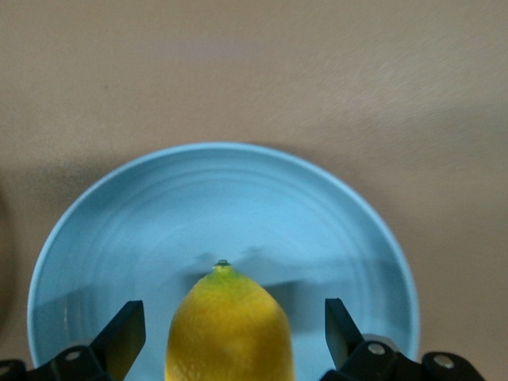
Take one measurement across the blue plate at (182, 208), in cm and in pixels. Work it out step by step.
Actual size ≈ 18.5 cm
Opposite edges: (37, 261), (406, 261)
Size in pixels = 406 - 37 = 369 px
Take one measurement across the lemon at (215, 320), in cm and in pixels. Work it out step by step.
Actual size ≈ 5.4 cm
Opposite edges: (172, 320), (287, 320)
Size in pixels = 287 - 172 = 115 px
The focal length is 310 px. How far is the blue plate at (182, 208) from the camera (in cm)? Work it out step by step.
Depth = focal length × actual size / size in pixels = 310 × 18.5 / 369 = 15.5 cm
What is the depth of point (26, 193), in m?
0.175
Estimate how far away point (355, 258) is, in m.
0.165
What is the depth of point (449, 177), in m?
0.171
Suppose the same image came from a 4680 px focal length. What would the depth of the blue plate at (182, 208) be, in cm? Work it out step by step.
Depth = focal length × actual size / size in pixels = 4680 × 18.5 / 369 = 234.6 cm
